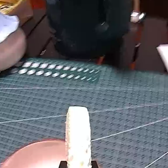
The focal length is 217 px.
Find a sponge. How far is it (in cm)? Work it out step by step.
Pixel: (77, 159)
Endpoints: (66, 165), (91, 165)
Apparent size = 91 - 66 = 25 px
Actual size ~ 1.4 cm
Depth = focal length * actual size / apparent size = 217 * 1.4 / 25 = 12.2 cm
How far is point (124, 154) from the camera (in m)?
0.264
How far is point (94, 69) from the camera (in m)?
0.357
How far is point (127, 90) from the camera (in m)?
0.321
